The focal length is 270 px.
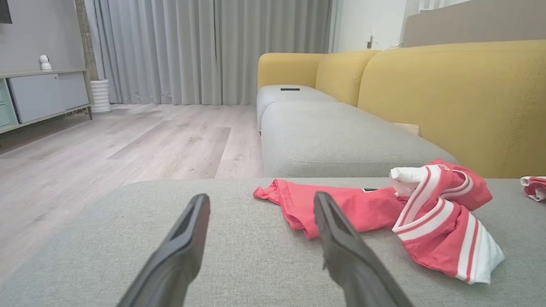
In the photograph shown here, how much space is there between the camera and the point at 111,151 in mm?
1819

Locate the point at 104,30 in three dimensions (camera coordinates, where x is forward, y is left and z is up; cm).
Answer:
(356.1, 223.4, 163.9)

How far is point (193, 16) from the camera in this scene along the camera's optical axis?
11.783 ft

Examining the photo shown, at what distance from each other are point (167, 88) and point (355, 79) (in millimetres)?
2892

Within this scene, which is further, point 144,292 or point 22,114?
point 22,114

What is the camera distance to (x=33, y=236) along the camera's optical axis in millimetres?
911

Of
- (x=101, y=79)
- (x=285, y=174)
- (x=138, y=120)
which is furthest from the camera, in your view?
(x=101, y=79)

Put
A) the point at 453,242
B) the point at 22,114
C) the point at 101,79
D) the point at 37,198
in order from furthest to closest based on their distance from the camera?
the point at 101,79 > the point at 22,114 > the point at 37,198 > the point at 453,242

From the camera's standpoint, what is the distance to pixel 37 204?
44.03 inches

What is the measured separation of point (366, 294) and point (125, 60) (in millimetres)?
4377

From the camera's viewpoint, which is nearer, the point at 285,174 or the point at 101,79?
the point at 285,174

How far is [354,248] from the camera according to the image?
2.93 inches

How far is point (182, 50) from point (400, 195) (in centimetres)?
388.4

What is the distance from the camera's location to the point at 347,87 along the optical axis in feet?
6.43

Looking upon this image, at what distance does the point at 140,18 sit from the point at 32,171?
282.9 cm

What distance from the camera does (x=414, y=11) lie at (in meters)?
1.86

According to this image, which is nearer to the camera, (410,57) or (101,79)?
(410,57)

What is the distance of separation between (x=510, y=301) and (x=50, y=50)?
146.12 inches

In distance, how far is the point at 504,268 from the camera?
0.985 feet

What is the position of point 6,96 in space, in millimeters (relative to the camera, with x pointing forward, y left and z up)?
(1746, 1841, 405)

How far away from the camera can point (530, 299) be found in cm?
26.2

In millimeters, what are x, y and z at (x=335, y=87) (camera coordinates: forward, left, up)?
(2255, -501, 531)

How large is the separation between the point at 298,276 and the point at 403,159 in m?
0.63
